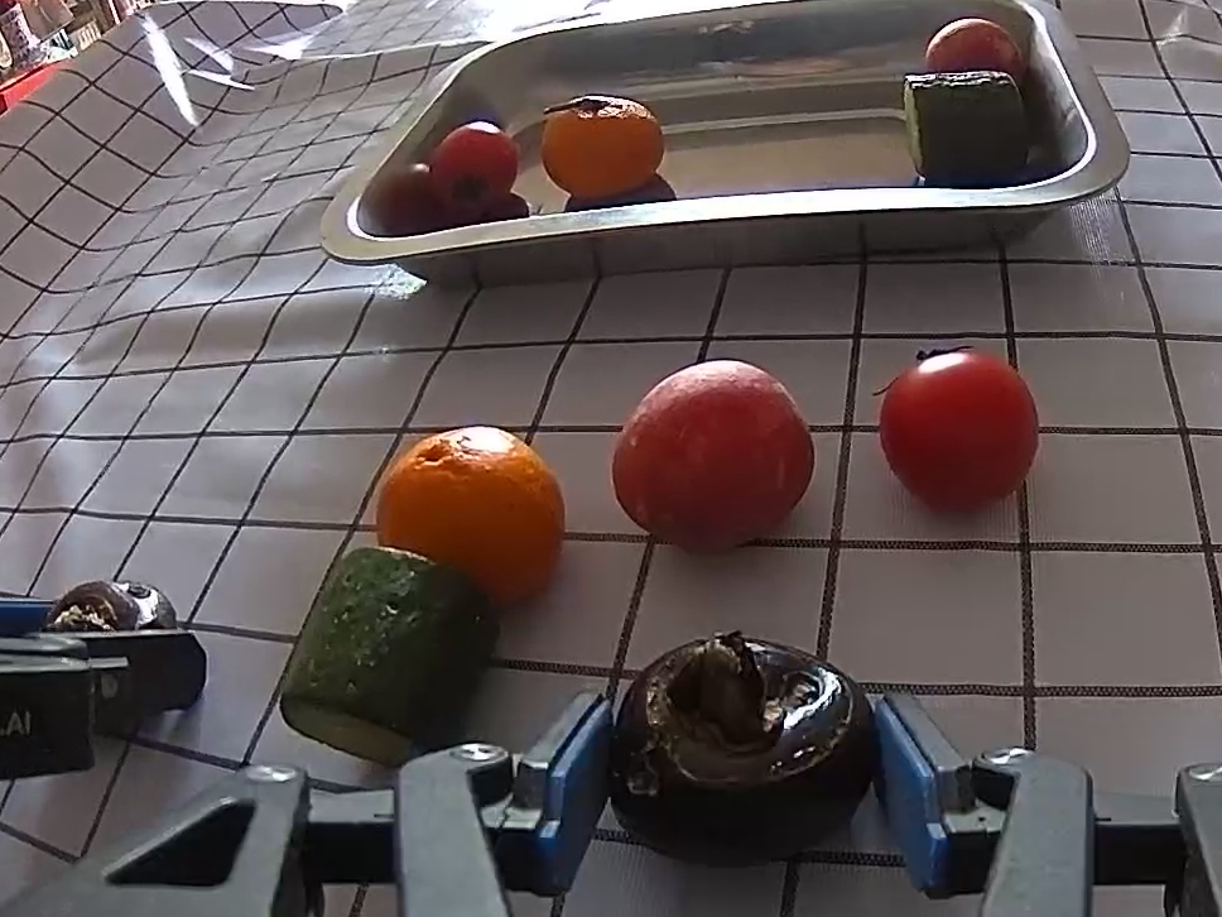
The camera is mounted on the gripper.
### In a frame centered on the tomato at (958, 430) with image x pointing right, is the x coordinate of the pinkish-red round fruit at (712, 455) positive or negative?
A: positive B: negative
B: negative

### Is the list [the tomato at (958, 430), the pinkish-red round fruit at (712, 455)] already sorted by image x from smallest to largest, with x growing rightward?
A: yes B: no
B: no

